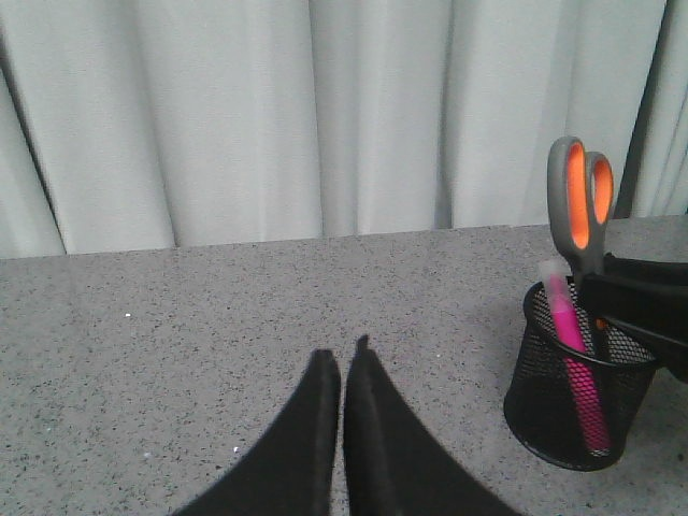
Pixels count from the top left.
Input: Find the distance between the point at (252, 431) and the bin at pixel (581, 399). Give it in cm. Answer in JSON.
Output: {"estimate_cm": 21.4}
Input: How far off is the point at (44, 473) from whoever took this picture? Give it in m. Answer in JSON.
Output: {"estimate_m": 0.334}
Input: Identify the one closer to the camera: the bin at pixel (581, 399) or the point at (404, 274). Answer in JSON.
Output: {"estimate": "bin at pixel (581, 399)"}
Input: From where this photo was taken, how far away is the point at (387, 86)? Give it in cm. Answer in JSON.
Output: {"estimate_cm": 51.0}
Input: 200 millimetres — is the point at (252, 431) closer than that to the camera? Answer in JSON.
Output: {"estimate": false}
